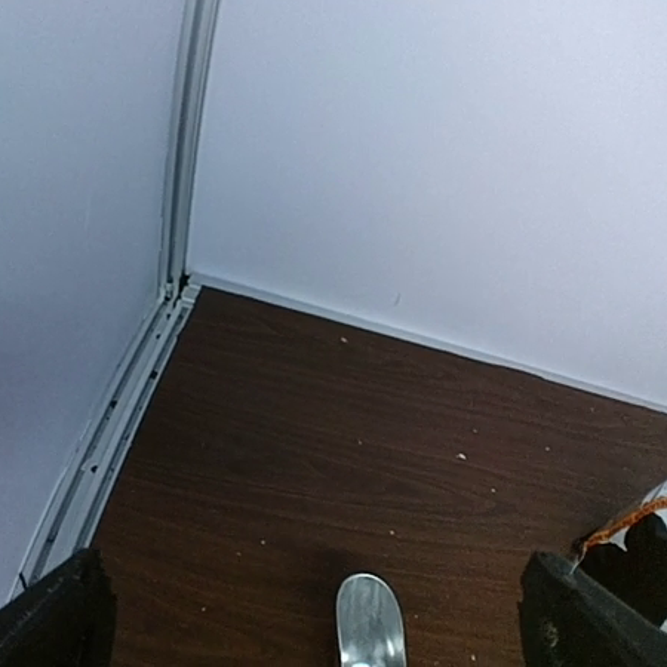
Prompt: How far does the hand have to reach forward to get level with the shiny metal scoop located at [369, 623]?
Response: 155 millimeters

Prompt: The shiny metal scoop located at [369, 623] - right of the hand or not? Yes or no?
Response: yes

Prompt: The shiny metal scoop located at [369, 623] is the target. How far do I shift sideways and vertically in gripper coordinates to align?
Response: right: 43 millimeters / down: 265 millimeters

